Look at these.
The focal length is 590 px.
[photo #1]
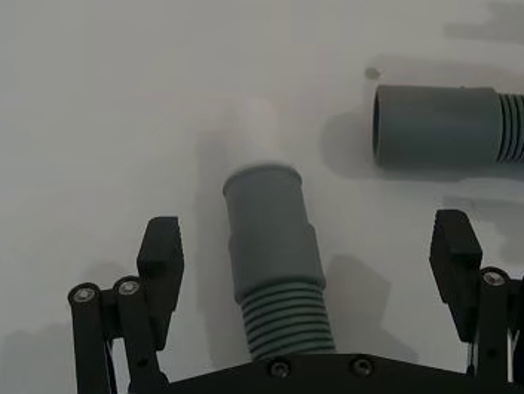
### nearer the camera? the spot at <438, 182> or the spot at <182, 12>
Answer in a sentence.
That's the spot at <438, 182>.

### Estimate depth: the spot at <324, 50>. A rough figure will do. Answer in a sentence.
I'd estimate 0.22 m.

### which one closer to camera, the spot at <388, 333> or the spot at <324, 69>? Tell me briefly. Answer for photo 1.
Looks like the spot at <388, 333>.

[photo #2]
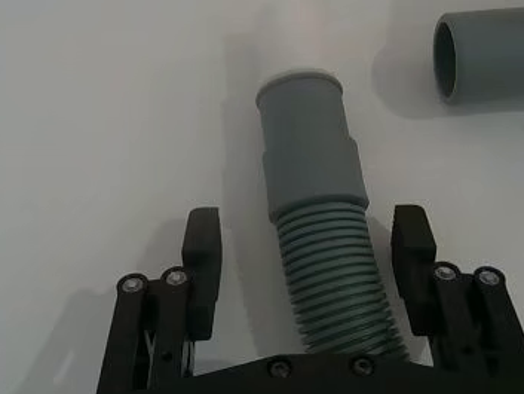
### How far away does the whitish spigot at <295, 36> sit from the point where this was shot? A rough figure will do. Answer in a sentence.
I'd estimate 0.15 m.

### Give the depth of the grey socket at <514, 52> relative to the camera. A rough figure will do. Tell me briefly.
0.14 m, roughly.

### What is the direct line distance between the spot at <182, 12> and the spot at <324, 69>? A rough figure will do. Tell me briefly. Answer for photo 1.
Around 0.06 m, point to point.

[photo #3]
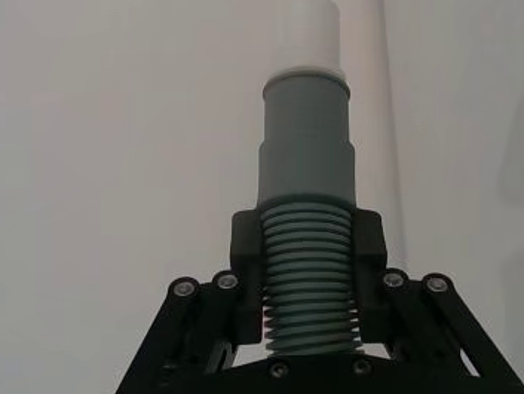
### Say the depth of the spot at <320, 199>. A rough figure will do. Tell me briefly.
Roughly 0.14 m from the viewpoint.

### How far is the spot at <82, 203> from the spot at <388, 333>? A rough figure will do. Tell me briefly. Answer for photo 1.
Close to 0.11 m.

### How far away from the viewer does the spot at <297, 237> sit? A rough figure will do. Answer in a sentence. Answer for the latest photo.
It's about 0.14 m away.

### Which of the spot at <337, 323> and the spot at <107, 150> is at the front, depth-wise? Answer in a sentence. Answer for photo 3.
The closer one is the spot at <337, 323>.

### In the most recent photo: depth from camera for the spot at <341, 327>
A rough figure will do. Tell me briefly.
0.14 m from the camera.

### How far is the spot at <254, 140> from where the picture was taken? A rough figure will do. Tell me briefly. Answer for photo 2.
Estimated at 0.16 m.

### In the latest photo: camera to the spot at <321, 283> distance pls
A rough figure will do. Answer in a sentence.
The depth is 0.14 m.

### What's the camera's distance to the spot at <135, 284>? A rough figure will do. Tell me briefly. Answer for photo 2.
Looks like 0.14 m.

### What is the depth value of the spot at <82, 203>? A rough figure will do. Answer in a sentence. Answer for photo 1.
Its depth is about 0.20 m.

